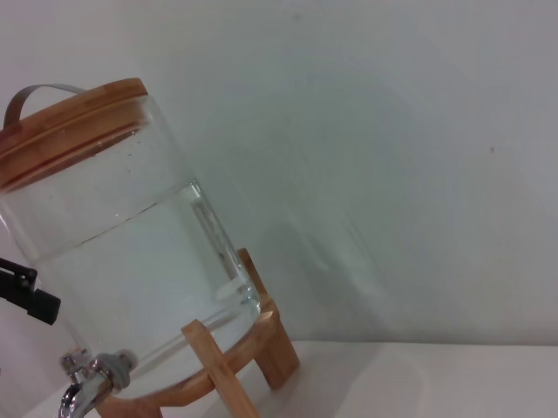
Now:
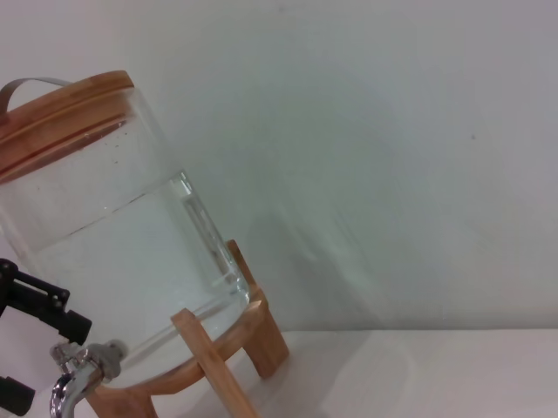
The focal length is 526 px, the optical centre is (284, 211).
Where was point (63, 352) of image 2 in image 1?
[73, 362]
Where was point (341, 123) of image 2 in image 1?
[355, 132]
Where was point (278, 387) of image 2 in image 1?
[288, 399]
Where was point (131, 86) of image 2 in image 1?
[144, 94]
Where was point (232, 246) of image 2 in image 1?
[243, 255]
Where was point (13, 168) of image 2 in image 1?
[25, 176]
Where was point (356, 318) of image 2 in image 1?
[368, 329]
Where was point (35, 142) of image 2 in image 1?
[47, 150]
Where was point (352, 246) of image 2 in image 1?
[365, 257]
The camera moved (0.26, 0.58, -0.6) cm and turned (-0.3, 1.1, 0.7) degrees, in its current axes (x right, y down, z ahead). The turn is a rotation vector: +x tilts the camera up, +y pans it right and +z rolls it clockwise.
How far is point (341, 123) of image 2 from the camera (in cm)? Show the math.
Same point in image 1: (355, 132)
Lens distortion: small
With the camera's turn undone = (355, 132) rotated by (0.3, -1.1, -0.7) degrees = (344, 129)
Disparity in y = 129 - 123 = 6 px, too small to triangulate
Depth ≈ 45.0 cm
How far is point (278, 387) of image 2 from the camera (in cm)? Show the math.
Same point in image 1: (288, 399)
Lens distortion: small
With the camera's turn undone = (288, 399) rotated by (0.3, -1.1, -0.7) degrees = (280, 396)
Disparity in y = 396 - 387 = 9 px, too small to triangulate
Depth ≈ 52.8 cm
